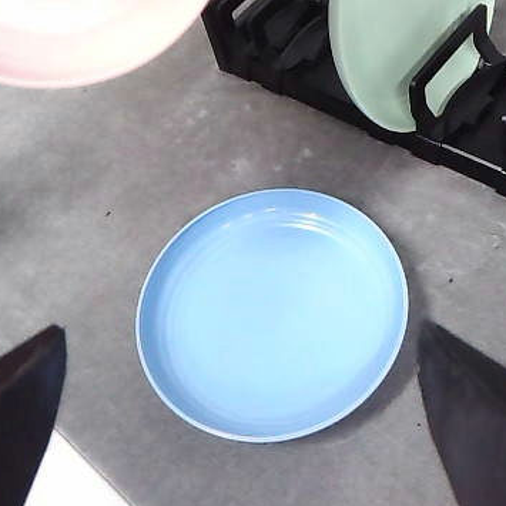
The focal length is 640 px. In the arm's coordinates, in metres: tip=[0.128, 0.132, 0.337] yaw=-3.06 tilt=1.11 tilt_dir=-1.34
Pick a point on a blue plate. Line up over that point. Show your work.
Blue plate: at (274, 308)
Going straight down, the gripper lands: below the picture
Offset right in the picture ≈ -0.059 m
Offset up in the picture ≈ 0.188 m
Picture right, in the arm's axes = (cos(yaw), sin(yaw)) = (cos(-3.06), sin(-3.06)) = (-0.997, -0.082)
Picture up, in the arm's axes = (-sin(yaw), cos(yaw)) = (0.082, -0.997)
Move = offset right × picture right + offset up × picture up = -0.059 × (-0.997, -0.082) + 0.188 × (0.082, -0.997) = (0.074, -0.183) m
Goal = tip + move = (0.128, 0.132) + (0.074, -0.183) = (0.202, -0.051) m
Distance to move = √(0.074² + (-0.183)²) = 0.197 m
Lined up before moving (within 0.02 m)? 0.197 ≥ 0.02, so no
